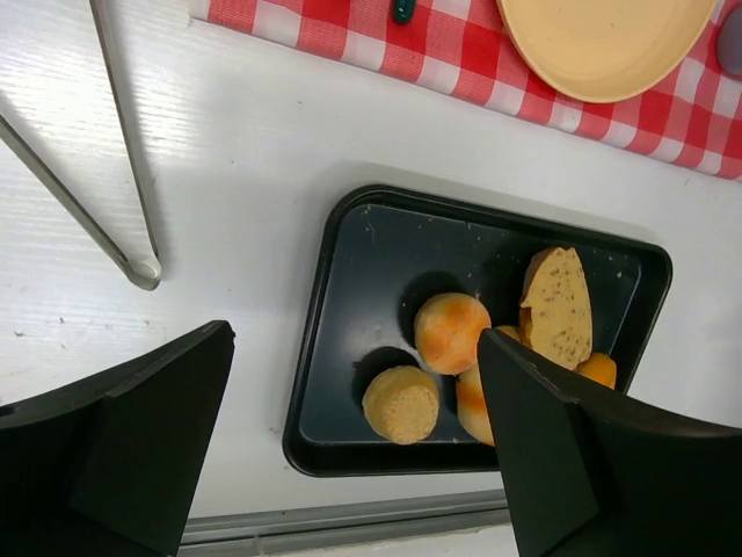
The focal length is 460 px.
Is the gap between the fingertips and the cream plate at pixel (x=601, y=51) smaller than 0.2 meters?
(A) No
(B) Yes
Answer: A
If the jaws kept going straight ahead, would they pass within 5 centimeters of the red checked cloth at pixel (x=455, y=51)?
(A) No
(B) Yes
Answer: A
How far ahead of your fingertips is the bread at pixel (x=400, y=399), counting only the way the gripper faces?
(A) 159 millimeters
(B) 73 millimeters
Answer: B
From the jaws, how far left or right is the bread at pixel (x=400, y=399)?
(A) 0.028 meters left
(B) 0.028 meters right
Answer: B
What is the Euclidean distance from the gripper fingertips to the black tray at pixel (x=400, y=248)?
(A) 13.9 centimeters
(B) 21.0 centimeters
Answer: B
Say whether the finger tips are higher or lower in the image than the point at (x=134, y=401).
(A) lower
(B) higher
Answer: B
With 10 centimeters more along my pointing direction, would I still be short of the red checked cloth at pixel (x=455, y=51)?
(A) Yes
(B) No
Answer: A
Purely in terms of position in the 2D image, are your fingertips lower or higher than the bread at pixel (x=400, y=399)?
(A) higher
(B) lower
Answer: A
